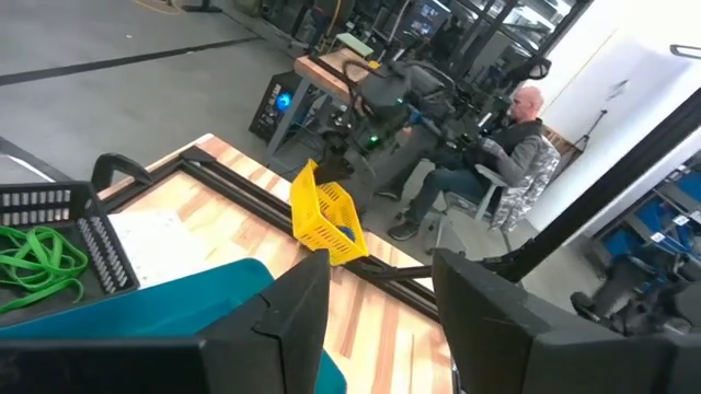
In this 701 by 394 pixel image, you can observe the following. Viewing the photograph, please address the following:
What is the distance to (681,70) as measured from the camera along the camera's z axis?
409.4 centimetres

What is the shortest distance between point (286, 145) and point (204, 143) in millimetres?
1628

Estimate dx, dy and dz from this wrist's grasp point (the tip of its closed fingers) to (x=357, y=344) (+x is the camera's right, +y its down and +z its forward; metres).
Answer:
(-0.001, 0.255, 0.565)

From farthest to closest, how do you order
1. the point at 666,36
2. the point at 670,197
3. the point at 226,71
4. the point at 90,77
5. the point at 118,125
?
the point at 670,197
the point at 666,36
the point at 226,71
the point at 90,77
the point at 118,125

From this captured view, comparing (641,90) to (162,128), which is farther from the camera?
(641,90)

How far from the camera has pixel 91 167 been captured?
1.72 m

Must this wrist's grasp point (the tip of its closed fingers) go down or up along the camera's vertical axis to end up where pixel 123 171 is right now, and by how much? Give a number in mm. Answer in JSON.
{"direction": "up", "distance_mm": 73}

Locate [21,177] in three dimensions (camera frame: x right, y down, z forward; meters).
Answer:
(-1.409, -0.096, 1.493)

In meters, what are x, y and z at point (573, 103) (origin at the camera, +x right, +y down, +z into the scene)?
(2.829, -1.244, 4.508)

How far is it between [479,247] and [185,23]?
3.72 metres

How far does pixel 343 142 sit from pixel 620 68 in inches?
201.20

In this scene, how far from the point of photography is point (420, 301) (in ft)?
2.81

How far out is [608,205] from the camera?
24.45 inches

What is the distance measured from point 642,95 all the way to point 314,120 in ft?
13.59

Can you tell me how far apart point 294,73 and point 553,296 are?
120.61 inches

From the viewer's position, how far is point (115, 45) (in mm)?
2678

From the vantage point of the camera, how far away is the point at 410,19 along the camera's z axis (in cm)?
340.5

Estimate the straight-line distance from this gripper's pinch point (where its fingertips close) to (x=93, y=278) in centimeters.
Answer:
39.1

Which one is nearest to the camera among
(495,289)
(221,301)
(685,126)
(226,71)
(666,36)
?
(495,289)

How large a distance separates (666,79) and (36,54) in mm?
6029

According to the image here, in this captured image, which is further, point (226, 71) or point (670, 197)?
point (670, 197)

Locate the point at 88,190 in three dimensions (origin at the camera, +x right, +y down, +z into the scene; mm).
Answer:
(-296, -11, 392)

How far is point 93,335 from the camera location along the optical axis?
31.4cm

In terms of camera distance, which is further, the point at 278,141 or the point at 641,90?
the point at 641,90

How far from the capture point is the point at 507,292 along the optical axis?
0.07 m

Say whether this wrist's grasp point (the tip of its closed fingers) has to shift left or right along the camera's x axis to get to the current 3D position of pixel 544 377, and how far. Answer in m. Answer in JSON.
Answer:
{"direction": "right", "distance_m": 0.020}

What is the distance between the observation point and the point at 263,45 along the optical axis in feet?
14.73
